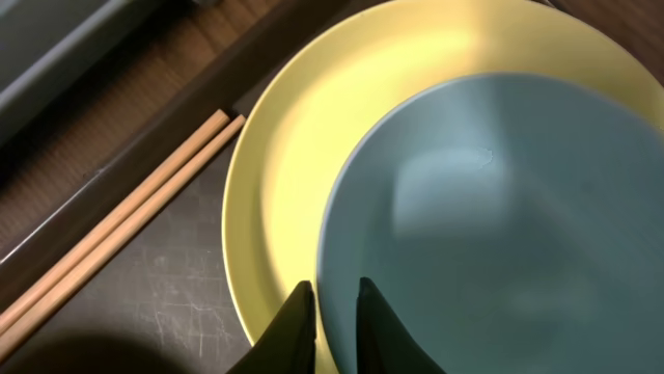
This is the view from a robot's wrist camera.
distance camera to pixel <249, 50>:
16.1 cm.
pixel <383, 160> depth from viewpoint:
12.3 cm.
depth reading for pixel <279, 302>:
14.4 cm.
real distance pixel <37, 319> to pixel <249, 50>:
15.7 cm.
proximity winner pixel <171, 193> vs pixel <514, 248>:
Pixel <514, 248>.
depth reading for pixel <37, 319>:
15.2 cm.
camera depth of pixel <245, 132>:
13.7 cm.
